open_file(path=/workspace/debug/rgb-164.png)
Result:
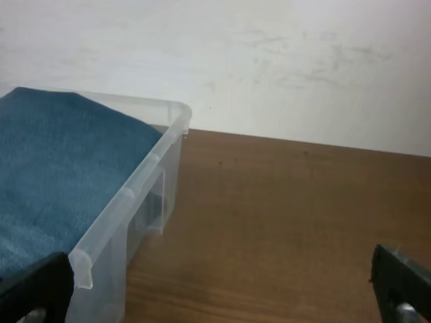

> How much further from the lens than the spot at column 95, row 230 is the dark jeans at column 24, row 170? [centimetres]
The dark jeans at column 24, row 170 is 9.9 centimetres farther back.
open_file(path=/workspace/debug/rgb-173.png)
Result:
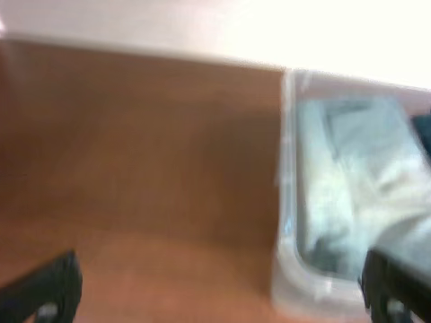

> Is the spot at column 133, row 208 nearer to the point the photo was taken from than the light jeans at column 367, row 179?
no
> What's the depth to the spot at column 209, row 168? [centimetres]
Its depth is about 42.8 centimetres.
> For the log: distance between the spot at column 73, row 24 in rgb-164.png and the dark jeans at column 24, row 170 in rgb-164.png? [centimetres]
~43.5 centimetres
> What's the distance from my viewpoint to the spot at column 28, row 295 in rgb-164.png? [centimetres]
That's 7.2 centimetres.
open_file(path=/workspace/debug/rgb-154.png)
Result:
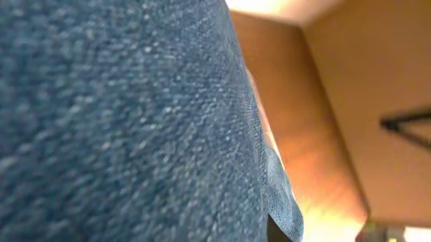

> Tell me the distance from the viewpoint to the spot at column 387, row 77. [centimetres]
It's about 72.6 centimetres away.
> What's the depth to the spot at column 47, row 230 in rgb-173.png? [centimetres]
34.9 centimetres from the camera.
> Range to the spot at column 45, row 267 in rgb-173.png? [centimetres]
Roughly 8.0 centimetres from the viewpoint.
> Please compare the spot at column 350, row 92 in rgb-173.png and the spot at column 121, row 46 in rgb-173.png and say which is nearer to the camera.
the spot at column 350, row 92 in rgb-173.png
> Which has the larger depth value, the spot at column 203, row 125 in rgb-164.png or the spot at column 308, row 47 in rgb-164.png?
The spot at column 203, row 125 in rgb-164.png sits farther back.
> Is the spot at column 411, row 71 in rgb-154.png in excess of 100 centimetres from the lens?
no
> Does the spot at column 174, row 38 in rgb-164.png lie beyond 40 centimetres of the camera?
yes
